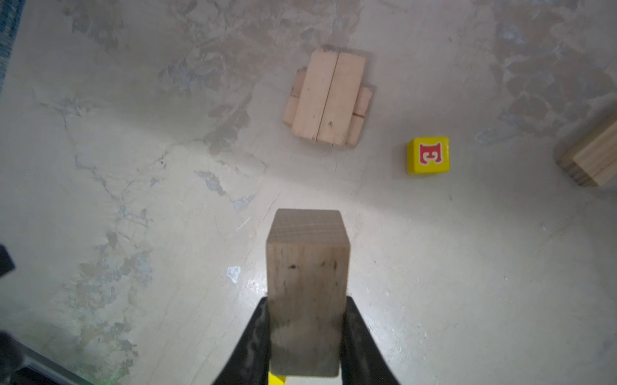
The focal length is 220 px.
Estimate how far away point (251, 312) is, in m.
0.228
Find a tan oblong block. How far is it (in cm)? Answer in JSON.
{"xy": [307, 283], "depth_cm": 7.6}
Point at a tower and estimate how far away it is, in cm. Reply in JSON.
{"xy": [328, 99], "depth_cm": 19.3}
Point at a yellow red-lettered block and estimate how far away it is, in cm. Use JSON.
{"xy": [427, 155], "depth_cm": 18.8}
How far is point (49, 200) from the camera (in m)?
0.270
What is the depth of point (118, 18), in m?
0.261
